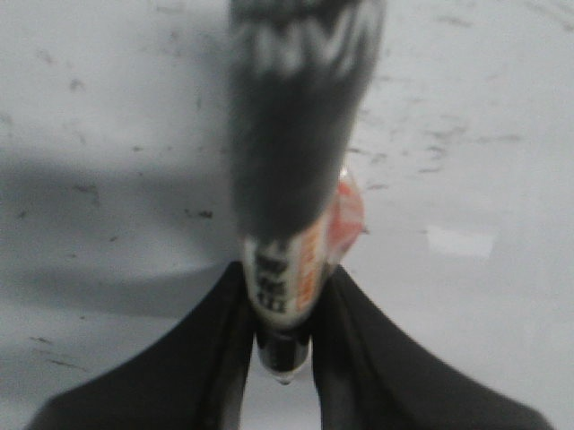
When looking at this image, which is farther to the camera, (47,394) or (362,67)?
(47,394)

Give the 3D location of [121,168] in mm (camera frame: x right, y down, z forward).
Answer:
(-41, -6, 109)

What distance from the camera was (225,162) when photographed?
0.106 m

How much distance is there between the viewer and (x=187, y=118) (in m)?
0.100

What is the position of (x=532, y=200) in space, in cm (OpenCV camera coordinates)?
(6.1, 0.1, 11.1)

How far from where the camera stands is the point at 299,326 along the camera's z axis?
0.110 meters

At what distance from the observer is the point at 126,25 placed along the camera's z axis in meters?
0.090

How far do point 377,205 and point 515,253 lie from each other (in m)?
0.042

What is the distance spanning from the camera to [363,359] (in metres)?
0.074

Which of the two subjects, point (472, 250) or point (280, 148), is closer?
point (280, 148)

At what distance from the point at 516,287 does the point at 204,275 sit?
90mm

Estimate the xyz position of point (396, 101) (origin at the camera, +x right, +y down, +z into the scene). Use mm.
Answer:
(24, -21, 98)

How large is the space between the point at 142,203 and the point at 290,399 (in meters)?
0.105

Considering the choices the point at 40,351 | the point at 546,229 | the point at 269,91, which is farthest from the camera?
the point at 40,351

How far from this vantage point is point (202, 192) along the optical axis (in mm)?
111

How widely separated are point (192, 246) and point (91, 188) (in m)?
0.030

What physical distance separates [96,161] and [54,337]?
74mm

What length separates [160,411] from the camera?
0.180 feet

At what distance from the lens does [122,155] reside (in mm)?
107

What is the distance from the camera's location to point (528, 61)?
9.2 cm

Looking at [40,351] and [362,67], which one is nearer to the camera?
[362,67]

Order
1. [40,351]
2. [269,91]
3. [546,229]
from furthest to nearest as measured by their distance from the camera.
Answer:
1. [40,351]
2. [546,229]
3. [269,91]
